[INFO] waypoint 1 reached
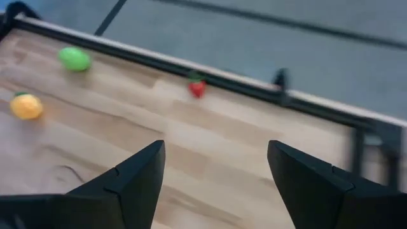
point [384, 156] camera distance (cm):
35
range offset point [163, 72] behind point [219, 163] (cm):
9
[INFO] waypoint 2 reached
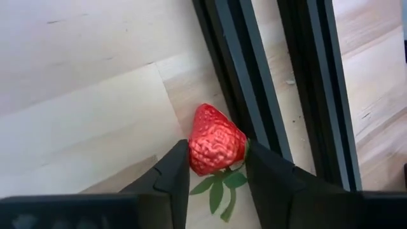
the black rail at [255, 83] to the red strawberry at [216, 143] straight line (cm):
4
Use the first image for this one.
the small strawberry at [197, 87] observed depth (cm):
40
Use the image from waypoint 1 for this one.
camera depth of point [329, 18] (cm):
163
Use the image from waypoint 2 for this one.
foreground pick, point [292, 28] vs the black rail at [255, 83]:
black rail at [255, 83]
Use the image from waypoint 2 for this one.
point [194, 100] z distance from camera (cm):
11
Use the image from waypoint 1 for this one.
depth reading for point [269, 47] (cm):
155
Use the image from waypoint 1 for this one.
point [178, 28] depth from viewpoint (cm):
168
